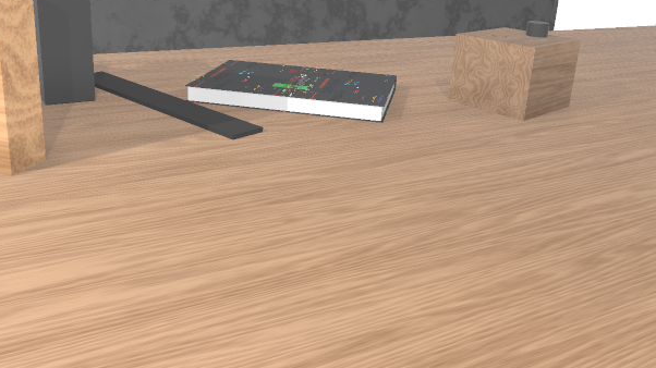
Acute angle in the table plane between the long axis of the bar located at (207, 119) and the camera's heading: 50°
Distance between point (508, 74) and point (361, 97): 139 mm
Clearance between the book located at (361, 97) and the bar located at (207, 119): 6 mm
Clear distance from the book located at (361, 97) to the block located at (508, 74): 55 mm
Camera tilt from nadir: 68°
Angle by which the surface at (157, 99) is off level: 1°
